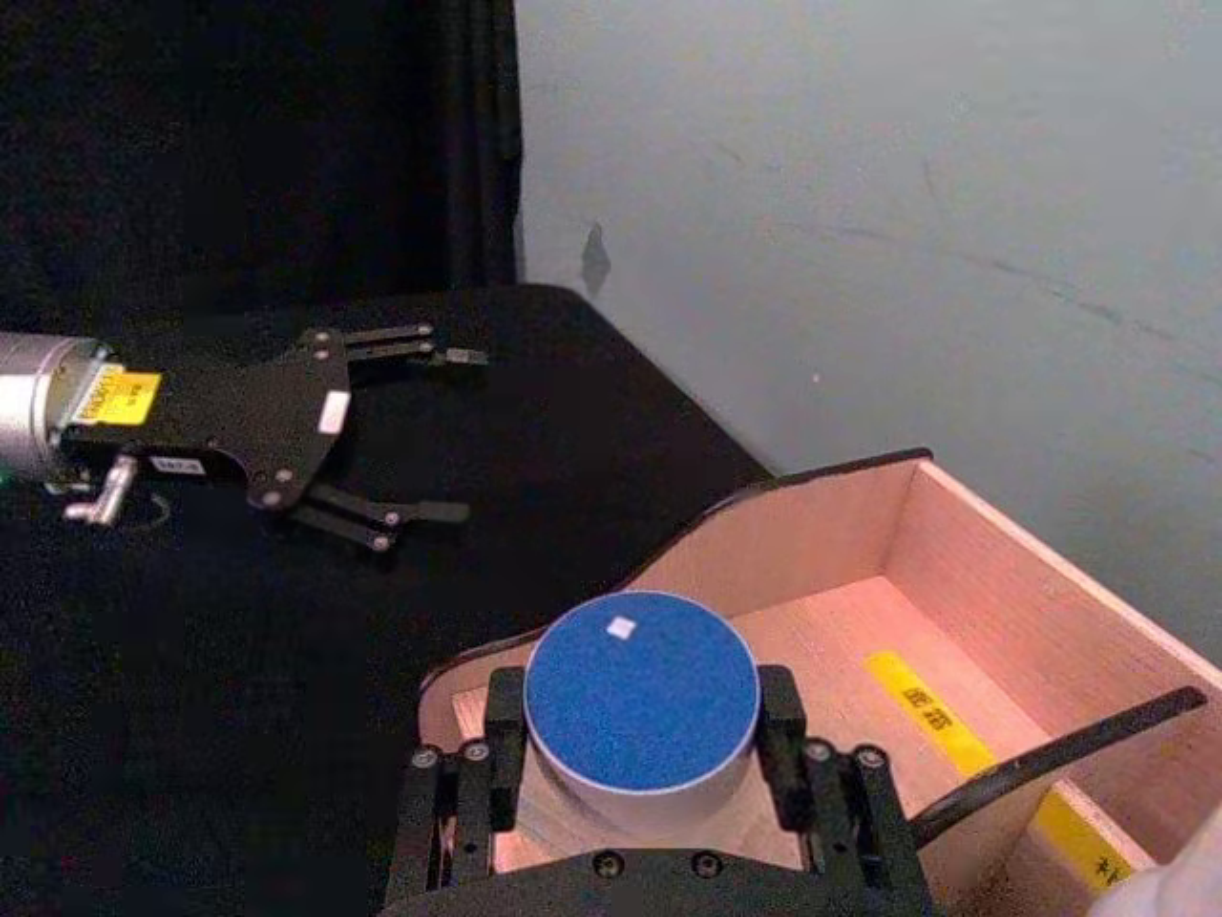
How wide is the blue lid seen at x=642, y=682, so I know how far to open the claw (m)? Around 0.046 m.
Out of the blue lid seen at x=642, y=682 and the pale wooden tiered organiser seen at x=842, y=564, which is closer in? The blue lid.
